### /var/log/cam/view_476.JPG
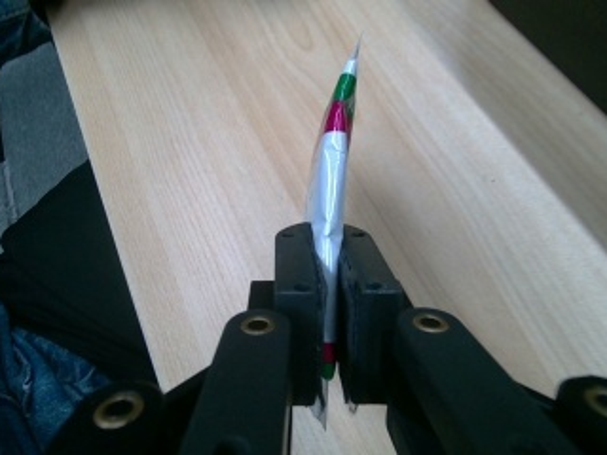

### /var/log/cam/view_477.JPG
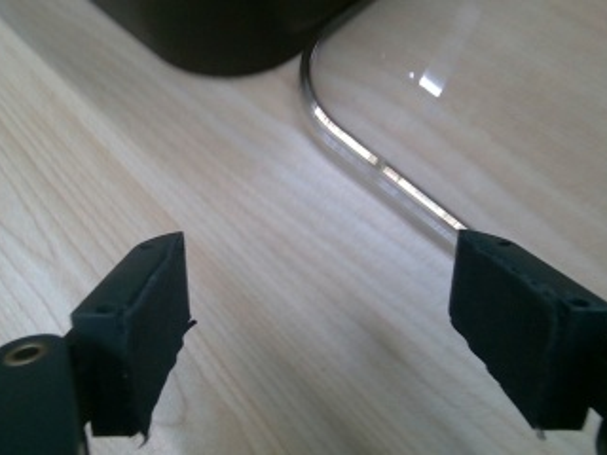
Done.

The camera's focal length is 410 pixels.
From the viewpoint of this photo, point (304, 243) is 0.140 m away.
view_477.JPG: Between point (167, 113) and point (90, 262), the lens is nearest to point (90, 262).
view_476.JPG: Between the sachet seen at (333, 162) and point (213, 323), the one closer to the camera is the sachet seen at (333, 162).
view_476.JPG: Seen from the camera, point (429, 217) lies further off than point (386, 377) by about 0.083 m.
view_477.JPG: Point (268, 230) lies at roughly 0.141 m from the camera.
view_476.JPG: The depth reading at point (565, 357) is 0.137 m.
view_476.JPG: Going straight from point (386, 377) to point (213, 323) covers 0.103 m.
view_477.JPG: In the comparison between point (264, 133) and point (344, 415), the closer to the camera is point (344, 415).
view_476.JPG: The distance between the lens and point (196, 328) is 0.167 m.
